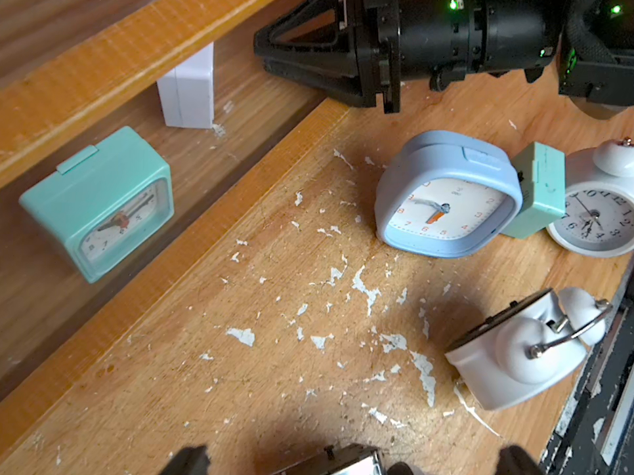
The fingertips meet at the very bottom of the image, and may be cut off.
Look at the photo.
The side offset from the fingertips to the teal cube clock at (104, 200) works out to 11.2 centimetres to the left.
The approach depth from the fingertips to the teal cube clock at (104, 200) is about 12.4 centimetres.
